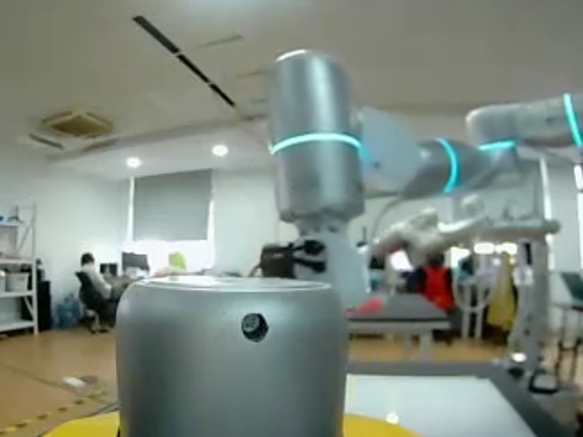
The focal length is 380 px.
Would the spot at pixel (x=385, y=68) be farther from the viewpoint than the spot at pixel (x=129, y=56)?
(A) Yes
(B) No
A
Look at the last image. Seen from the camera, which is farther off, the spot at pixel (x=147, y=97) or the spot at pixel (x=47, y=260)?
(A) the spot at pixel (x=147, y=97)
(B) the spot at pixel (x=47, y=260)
B
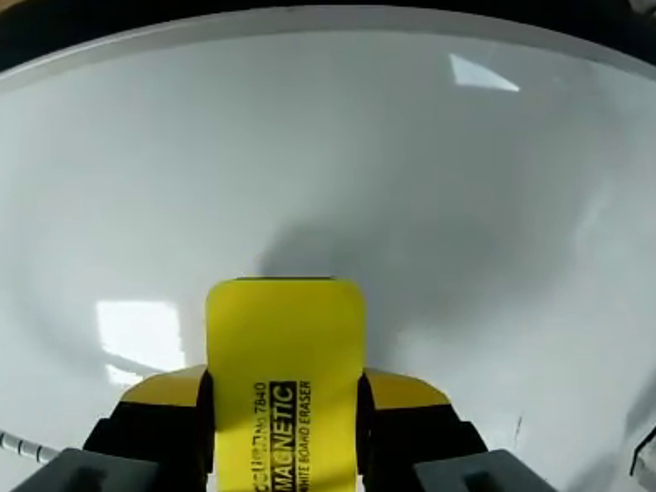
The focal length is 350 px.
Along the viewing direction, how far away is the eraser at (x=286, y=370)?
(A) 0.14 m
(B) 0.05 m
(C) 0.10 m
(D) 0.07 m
C
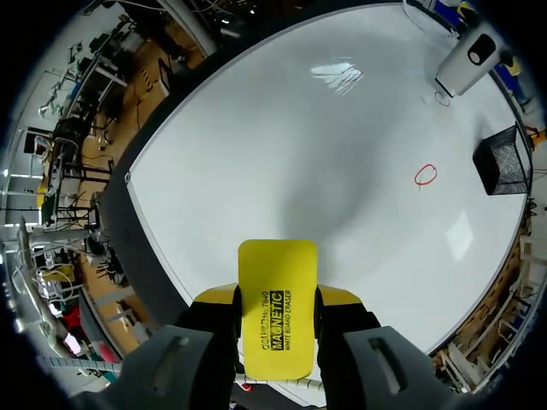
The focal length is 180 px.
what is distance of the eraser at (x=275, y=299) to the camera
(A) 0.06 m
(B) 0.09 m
B
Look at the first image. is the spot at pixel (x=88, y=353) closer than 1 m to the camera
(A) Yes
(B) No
B
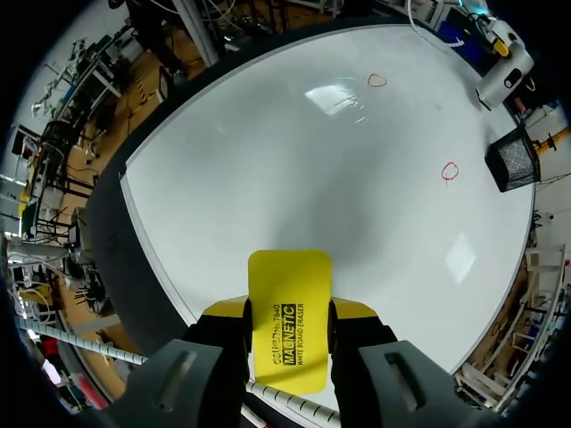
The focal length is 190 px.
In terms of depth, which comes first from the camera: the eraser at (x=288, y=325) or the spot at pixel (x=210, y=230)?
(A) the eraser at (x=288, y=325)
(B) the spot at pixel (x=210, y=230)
A
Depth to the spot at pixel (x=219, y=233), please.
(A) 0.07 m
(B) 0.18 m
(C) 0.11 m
B
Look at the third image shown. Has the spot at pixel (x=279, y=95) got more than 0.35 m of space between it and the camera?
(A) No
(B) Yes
A
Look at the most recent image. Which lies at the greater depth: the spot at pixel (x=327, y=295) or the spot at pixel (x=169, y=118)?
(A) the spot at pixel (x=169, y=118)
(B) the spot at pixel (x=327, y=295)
A
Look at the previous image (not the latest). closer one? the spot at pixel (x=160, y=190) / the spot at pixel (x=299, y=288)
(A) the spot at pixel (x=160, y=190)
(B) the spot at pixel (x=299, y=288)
B
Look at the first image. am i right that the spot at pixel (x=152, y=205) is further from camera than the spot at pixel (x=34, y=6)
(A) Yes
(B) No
A
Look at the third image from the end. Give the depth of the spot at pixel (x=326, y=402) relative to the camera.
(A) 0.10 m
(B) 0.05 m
A
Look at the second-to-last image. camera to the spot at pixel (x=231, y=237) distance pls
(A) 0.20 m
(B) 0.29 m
A
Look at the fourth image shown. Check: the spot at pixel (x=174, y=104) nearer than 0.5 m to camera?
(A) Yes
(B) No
A
